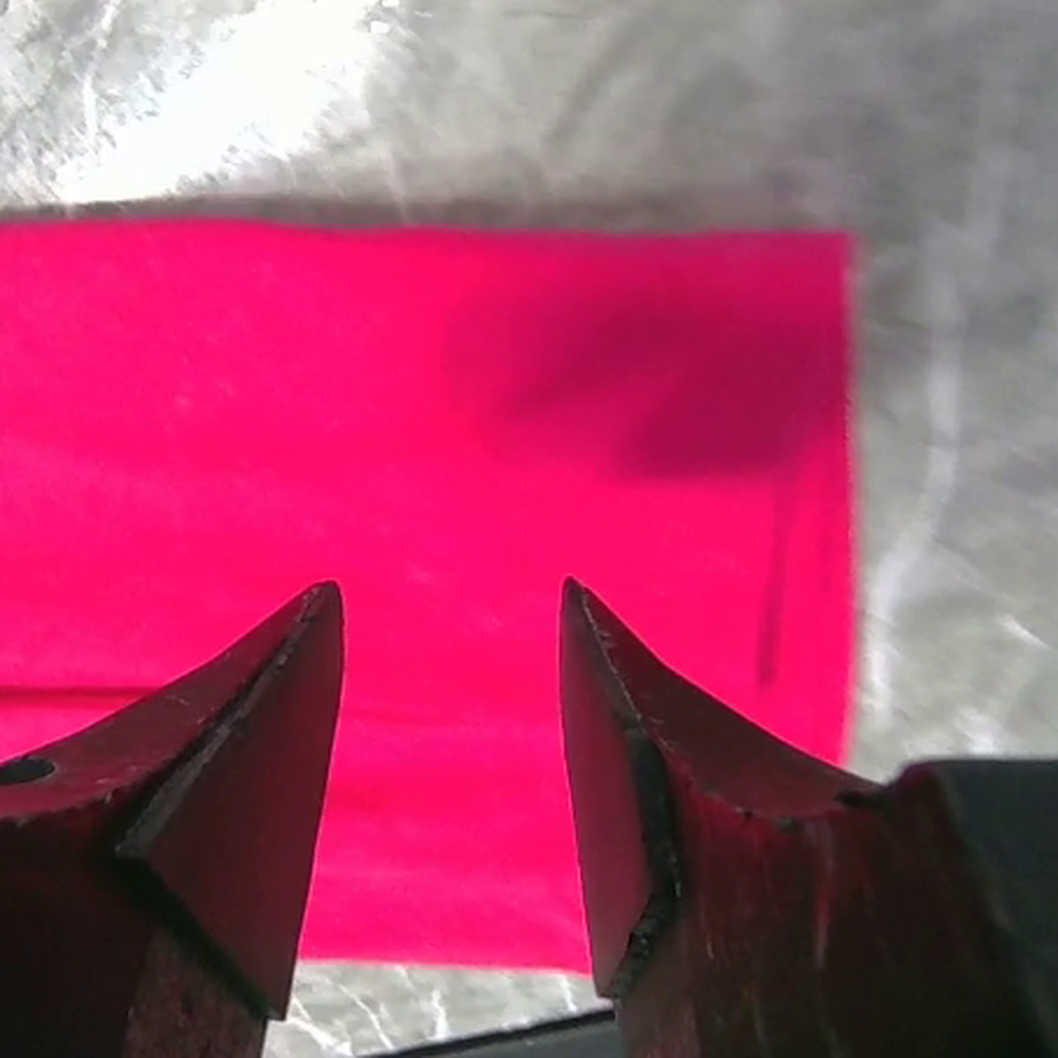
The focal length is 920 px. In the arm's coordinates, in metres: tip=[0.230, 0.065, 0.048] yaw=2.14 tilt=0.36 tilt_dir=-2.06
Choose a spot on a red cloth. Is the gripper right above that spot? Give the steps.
Red cloth: at (29, 462)
Where the gripper would land: (489, 489)
Offset right in the image ≈ -0.099 m
Offset up in the image ≈ -0.002 m
Image right, in the arm's axes = (cos(yaw), sin(yaw)) = (cos(2.14), sin(2.14)) = (-0.539, 0.842)
Image up, in the arm's axes = (-sin(yaw), cos(yaw)) = (-0.842, -0.539)
Move = offset right · image right + offset up · image up = -0.099 · (-0.539, 0.842) + (-0.002) · (-0.842, -0.539) = (0.055, -0.082) m
Goal = tip + move = (0.230, 0.065) + (0.055, -0.082) = (0.285, -0.017) m
Distance to move = √(0.055² + (-0.082)²) = 0.099 m
Lined up (within 0.02 m)? 0.099 ≥ 0.02, so no
